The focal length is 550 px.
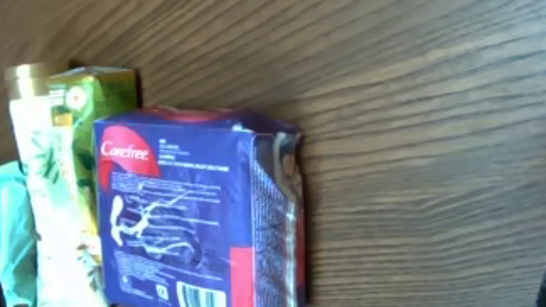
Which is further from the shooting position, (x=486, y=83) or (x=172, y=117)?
(x=172, y=117)

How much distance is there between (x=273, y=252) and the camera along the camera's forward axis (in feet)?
0.973

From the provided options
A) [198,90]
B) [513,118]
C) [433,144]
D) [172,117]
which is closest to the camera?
[513,118]

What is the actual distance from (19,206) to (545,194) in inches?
15.77

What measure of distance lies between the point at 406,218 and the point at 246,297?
0.095m

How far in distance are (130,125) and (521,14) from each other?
21.9cm

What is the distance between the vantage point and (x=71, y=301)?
0.432 metres

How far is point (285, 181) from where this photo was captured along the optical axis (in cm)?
30.2

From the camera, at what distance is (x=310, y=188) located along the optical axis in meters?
0.329

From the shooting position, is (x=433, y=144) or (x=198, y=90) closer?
(x=433, y=144)

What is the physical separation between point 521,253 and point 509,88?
3.14 inches

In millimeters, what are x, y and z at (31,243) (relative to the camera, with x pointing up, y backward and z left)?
(-76, -474, 207)

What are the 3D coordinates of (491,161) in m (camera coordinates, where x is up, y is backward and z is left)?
(-0.003, -0.271, -0.107)

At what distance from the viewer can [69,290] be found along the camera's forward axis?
0.428m

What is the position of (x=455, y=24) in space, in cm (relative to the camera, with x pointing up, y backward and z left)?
(6.5, -27.0, -9.2)

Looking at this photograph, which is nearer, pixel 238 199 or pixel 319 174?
pixel 238 199

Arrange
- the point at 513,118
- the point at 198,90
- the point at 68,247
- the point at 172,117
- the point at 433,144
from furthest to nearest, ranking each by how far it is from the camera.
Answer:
1. the point at 68,247
2. the point at 198,90
3. the point at 172,117
4. the point at 433,144
5. the point at 513,118

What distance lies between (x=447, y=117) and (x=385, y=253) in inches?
3.29

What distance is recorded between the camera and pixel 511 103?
0.859 feet

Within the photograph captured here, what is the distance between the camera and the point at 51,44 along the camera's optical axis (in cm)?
44.6

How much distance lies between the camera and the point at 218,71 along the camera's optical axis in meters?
0.355

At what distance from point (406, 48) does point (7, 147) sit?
0.381 m

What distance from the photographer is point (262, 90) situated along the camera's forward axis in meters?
0.338
